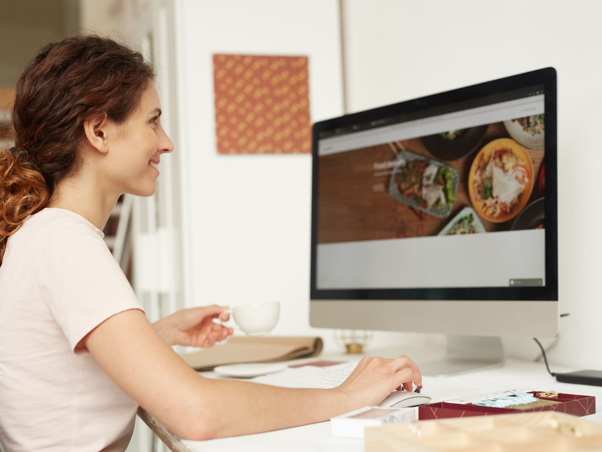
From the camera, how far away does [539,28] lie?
1.21 m

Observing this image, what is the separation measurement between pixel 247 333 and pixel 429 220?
1.43 feet

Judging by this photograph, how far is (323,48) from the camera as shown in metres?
2.01

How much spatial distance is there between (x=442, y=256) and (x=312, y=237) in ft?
1.15

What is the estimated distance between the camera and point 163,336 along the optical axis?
4.14 ft

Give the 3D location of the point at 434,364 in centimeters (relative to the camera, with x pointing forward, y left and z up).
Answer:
(118, -26, -28)

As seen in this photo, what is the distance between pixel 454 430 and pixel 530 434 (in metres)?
0.07

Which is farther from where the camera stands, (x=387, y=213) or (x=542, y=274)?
(x=387, y=213)

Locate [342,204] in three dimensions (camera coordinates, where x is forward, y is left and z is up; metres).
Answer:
(1.31, -0.09, 0.05)

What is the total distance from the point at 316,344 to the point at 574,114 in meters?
0.75

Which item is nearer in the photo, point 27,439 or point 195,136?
point 27,439

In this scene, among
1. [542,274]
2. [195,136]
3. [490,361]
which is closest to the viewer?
[542,274]

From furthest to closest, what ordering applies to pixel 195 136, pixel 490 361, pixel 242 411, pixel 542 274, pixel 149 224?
pixel 149 224, pixel 195 136, pixel 490 361, pixel 542 274, pixel 242 411

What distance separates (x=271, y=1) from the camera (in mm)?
1962

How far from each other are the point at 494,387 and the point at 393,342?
826 millimetres

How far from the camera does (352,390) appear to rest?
0.79 metres

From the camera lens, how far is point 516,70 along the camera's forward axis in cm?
128

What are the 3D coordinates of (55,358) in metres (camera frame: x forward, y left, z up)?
(0.80, 0.33, -0.18)

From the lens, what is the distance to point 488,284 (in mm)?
1036

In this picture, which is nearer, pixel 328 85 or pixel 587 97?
pixel 587 97

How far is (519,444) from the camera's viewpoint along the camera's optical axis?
514 mm

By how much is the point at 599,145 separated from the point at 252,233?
1107mm

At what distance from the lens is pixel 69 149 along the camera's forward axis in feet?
2.91
